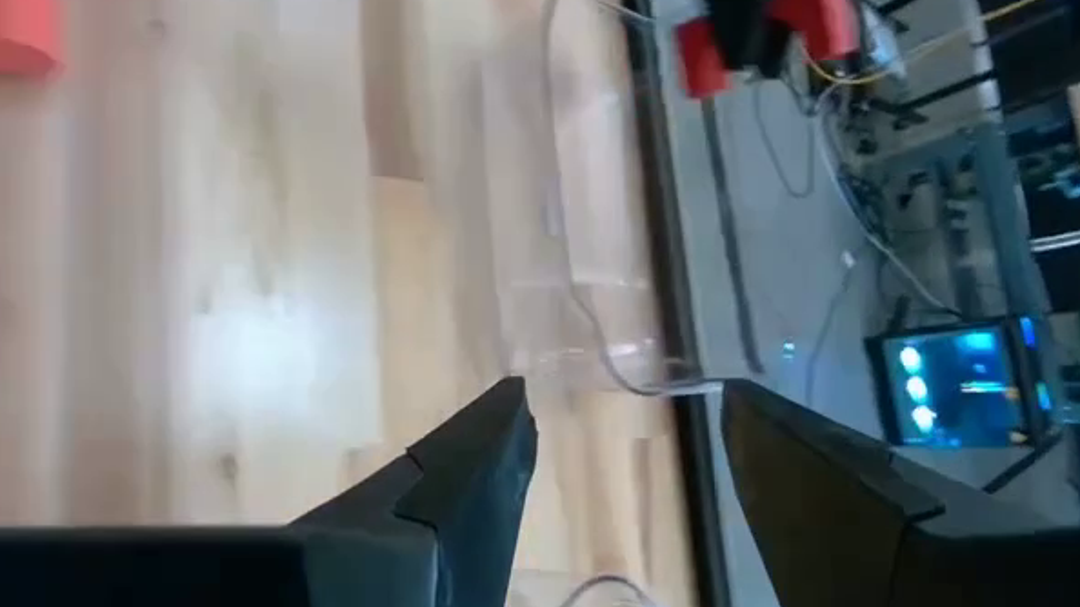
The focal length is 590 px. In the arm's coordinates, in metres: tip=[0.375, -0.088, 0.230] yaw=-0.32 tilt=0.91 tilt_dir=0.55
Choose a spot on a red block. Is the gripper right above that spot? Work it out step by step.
Red block: pixel (10, 37)
Going straight down, the gripper lands at: (288, 451)
Offset right in the picture: about -0.127 m
Offset up in the picture: about 0.145 m
Picture right, in the arm's axes = (cos(yaw), sin(yaw)) = (cos(-0.32), sin(-0.32)) = (0.949, -0.315)
Picture up, in the arm's axes = (-sin(yaw), cos(yaw)) = (0.315, 0.949)
Move = offset right * picture right + offset up * picture up = -0.127 * (0.949, -0.315) + 0.145 * (0.315, 0.949) = (-0.075, 0.178) m
New position = tip + move = (0.375, -0.088) + (-0.075, 0.178) = (0.300, 0.090) m
Distance to move = sqrt((-0.075)^2 + 0.178^2) = 0.193 m
Lined up (within 0.02 m)? 0.193 >= 0.02, so no
